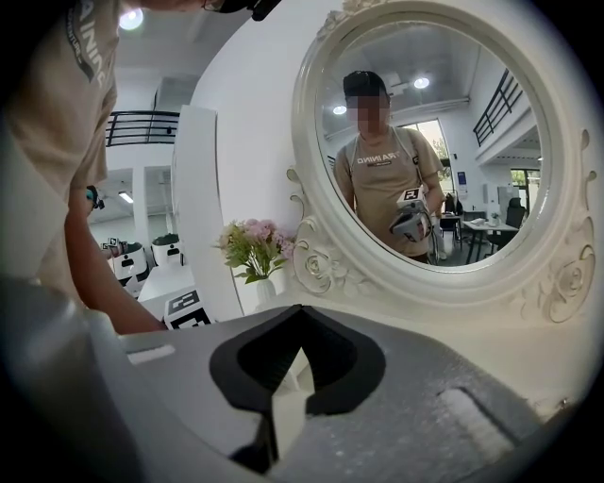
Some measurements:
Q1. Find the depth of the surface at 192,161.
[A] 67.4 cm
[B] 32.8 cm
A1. A

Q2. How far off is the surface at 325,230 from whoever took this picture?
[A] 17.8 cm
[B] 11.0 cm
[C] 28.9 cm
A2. C

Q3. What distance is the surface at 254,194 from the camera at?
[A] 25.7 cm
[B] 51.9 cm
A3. B

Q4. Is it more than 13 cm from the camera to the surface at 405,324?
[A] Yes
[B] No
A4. A

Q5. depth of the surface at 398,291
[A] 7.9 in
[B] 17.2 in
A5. A

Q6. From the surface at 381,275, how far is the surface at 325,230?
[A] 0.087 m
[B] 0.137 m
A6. B

